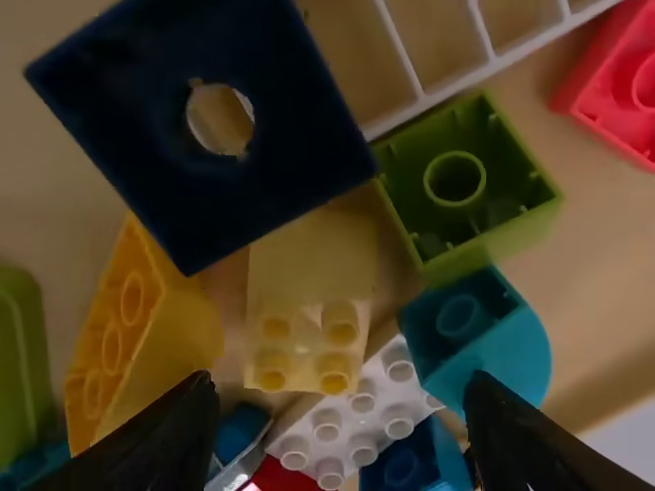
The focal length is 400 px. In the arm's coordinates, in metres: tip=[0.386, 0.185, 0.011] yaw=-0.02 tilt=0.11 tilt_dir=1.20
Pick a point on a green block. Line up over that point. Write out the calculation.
Green block: at (469, 198)
Where the gripper would land: (336, 364)
Gap right in the picture ≈ 0.028 m
Gap up in the picture ≈ 0.046 m
Picture right, in the arm's axes = (cos(yaw), sin(yaw)) = (cos(-0.02), sin(-0.02)) = (1.000, -0.020)
Picture up, in the arm's axes = (-sin(yaw), cos(yaw)) = (0.020, 1.000)
Move = gap right × picture right + gap up × picture up = 0.028 × (1.000, -0.020) + 0.046 × (0.020, 1.000) = (0.029, 0.045) m
Goal = tip + move = (0.386, 0.185) + (0.029, 0.045) = (0.415, 0.230) m
Distance to move = √(0.029² + 0.045²) = 0.054 m
Lined up to begin with (within 0.02 m)? 0.054 ≥ 0.02, so no
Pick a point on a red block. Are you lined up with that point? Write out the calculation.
Red block: at (608, 92)
Where the gripper would land: (336, 364)
Gap right in the picture ≈ 0.063 m
Gap up in the picture ≈ 0.067 m
Picture right, in the arm's axes = (cos(yaw), sin(yaw)) = (cos(-0.02), sin(-0.02)) = (1.000, -0.020)
Picture up, in the arm's axes = (-sin(yaw), cos(yaw)) = (0.020, 1.000)
Move = gap right × picture right + gap up × picture up = 0.063 × (1.000, -0.020) + 0.067 × (0.020, 1.000) = (0.064, 0.066) m
Goal = tip + move = (0.386, 0.185) + (0.064, 0.066) = (0.450, 0.251) m
Distance to move = √(0.064² + 0.066²) = 0.092 m
Lined up (within 0.02 m)? 0.092 ≥ 0.02, so no
